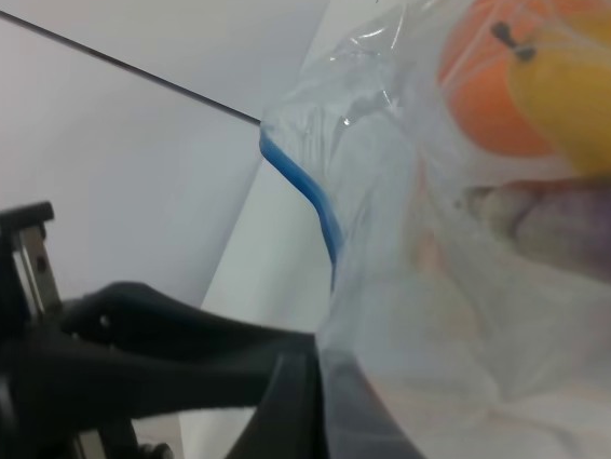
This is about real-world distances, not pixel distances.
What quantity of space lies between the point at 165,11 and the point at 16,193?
0.837ft

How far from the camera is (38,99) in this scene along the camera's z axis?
26.70 inches

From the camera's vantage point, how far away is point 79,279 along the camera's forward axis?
77.9cm

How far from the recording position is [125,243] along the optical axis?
0.770 metres

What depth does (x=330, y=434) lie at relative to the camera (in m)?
0.091

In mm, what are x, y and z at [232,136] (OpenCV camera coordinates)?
(-81, -104, 734)

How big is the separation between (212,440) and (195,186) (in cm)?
29.0

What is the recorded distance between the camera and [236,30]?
684 mm

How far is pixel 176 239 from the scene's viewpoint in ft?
2.551

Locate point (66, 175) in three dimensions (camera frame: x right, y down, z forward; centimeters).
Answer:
(-26.0, -5.9, 71.8)

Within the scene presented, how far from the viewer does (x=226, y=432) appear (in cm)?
56.6

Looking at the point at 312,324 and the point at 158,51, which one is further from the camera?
the point at 158,51

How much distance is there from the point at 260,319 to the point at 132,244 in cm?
25.6

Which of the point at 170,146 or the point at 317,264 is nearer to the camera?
the point at 317,264

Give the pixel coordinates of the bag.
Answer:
(512, 325)

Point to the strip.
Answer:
(316, 197)

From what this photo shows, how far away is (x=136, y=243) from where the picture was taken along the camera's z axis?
772mm

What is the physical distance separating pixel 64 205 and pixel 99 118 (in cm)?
11.0
